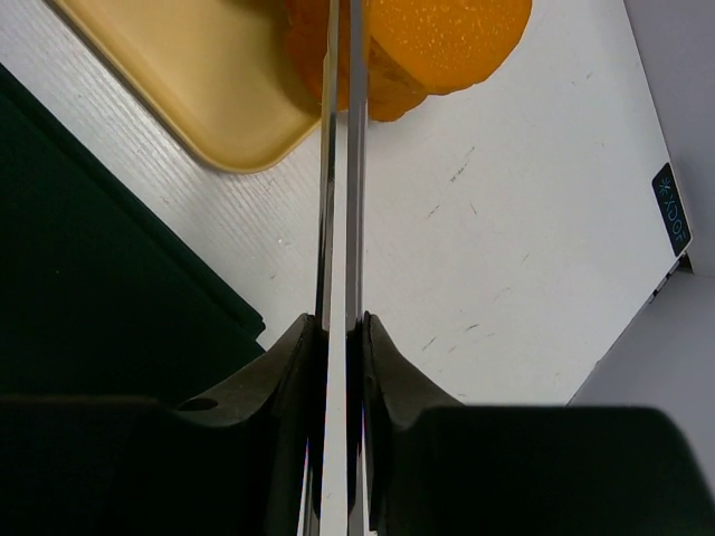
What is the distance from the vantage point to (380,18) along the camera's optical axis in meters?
0.185

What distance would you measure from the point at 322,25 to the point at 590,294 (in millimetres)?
362

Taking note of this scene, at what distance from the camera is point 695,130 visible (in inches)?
16.55

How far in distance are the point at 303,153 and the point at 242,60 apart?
0.061 m

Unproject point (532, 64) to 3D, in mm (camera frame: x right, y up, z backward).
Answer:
(138, 167, -343)

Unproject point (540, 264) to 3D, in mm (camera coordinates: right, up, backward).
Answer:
(163, 9, -389)

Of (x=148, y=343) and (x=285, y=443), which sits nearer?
(x=285, y=443)

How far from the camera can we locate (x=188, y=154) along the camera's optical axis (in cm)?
24.3

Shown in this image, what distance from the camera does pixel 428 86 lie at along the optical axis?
203 mm

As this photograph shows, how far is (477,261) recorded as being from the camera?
35.5 cm

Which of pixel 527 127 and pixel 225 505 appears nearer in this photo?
pixel 225 505

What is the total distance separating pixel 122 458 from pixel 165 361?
222 millimetres

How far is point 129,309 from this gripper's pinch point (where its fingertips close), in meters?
0.132

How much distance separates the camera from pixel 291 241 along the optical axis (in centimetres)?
28.0

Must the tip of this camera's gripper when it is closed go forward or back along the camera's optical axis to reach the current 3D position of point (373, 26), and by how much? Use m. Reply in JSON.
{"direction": "forward", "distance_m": 0.035}

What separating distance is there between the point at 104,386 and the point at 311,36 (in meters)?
0.211

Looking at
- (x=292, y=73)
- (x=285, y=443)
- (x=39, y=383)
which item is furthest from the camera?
(x=292, y=73)

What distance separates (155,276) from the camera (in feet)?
0.727

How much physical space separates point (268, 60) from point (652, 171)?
1.321 ft

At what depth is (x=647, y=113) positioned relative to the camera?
1.376 ft

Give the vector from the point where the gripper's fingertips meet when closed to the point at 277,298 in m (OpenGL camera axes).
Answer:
(-0.045, 0.001, -0.133)

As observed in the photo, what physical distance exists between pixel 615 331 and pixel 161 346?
445mm

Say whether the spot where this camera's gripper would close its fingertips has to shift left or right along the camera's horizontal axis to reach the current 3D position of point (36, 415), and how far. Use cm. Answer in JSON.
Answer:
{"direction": "left", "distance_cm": 1.8}

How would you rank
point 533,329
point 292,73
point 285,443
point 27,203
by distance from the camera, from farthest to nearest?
1. point 533,329
2. point 292,73
3. point 27,203
4. point 285,443

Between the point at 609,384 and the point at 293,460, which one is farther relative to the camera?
the point at 609,384

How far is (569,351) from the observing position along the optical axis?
433 millimetres

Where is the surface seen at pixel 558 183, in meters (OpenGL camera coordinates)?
(0.175, 0.080, -0.381)
